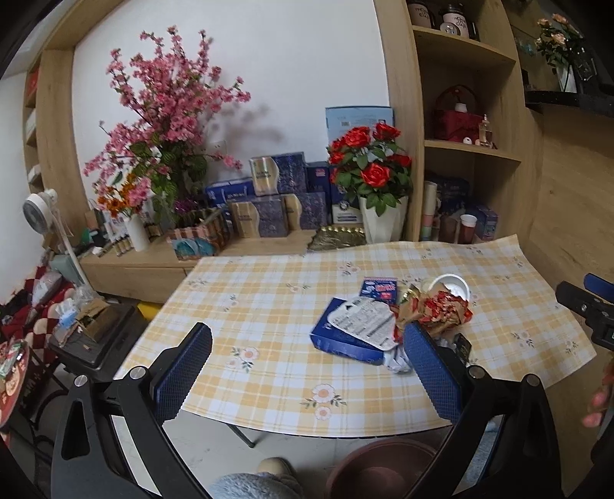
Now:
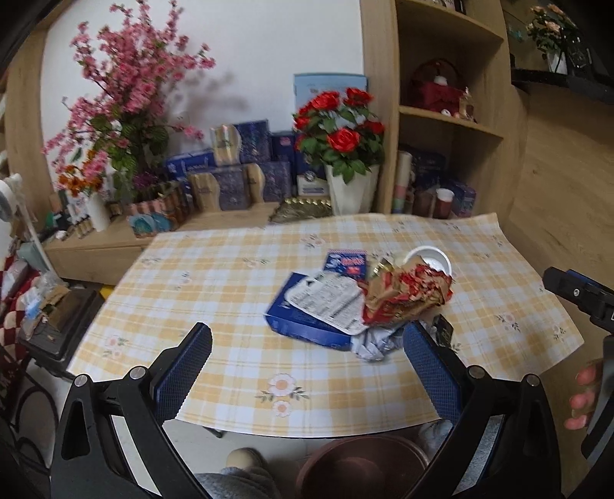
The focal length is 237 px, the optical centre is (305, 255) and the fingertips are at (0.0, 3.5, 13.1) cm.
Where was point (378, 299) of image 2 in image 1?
[406, 321]
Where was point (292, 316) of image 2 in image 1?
[334, 336]
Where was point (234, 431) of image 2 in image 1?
[280, 432]
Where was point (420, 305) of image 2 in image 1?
[441, 325]
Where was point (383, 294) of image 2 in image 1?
[411, 317]
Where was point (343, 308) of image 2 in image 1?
[377, 329]
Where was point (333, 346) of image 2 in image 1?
[368, 360]
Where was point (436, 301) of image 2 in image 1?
[454, 322]
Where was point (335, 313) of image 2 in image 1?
[371, 333]
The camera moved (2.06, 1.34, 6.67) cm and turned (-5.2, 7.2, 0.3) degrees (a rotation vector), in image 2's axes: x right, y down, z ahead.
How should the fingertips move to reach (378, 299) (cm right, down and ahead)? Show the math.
In image 1: (406, 321)
Lens distortion: small
With the camera's turn undone = (406, 321) rotated by (5.2, -7.2, -0.3) degrees = (371, 296)
Shift in x = 371 − 378 = -7 px, too small to triangulate
Depth by eye ≈ 26.6 cm
Right of the camera ≈ 8.6 cm
Down from the camera ≈ 5.3 cm
From the fingertips = (right, down, depth) − fingertips = (8.6, 5.3, 26.6) − (0.0, 3.5, 13.1) = (8.6, 1.8, 13.5) cm
Between the fingers? no
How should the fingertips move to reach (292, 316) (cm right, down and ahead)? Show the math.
In image 1: (334, 336)
Lens distortion: too large to triangulate
Depth by eye ≈ 36.5 cm
Right of the camera ≈ -2.0 cm
Down from the camera ≈ 9.8 cm
From the fingertips = (right, down, depth) − fingertips = (-2.0, 9.8, 36.5) − (0.0, 3.5, 13.1) = (-2.0, 6.3, 23.4) cm
Between the fingers? no
